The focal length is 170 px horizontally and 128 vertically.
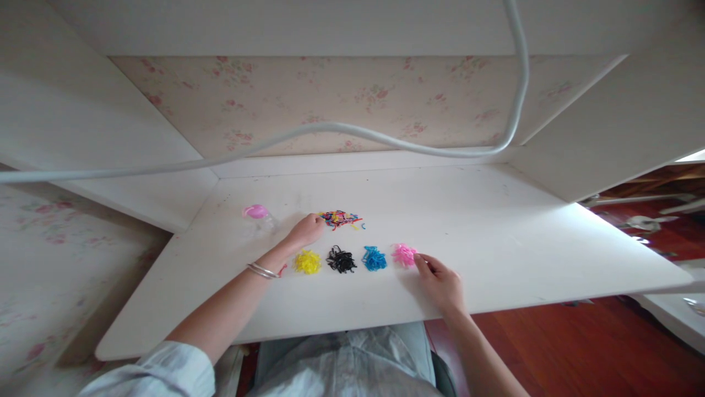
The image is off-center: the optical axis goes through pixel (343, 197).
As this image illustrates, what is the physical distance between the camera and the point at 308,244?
1.174ft

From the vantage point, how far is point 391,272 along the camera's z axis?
383 mm

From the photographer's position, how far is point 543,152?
2.040ft

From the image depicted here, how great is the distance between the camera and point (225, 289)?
258 mm

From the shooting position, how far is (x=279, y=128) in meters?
0.50

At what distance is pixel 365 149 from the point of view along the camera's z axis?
0.62 meters

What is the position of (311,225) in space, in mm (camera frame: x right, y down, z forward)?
(-71, 81, 374)

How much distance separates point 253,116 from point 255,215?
1.174ft

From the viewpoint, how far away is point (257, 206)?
363 mm

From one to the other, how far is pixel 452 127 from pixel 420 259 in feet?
1.88

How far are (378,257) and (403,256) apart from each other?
0.06 m

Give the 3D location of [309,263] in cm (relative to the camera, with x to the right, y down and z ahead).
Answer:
(-7.7, 19.6, 38.4)

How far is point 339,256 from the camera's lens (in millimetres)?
400

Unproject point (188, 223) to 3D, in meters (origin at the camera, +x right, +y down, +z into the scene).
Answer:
(-0.454, 0.099, 0.498)

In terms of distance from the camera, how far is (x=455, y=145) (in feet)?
2.17

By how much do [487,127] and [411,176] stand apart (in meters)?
0.33

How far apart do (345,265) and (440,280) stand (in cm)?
19.2
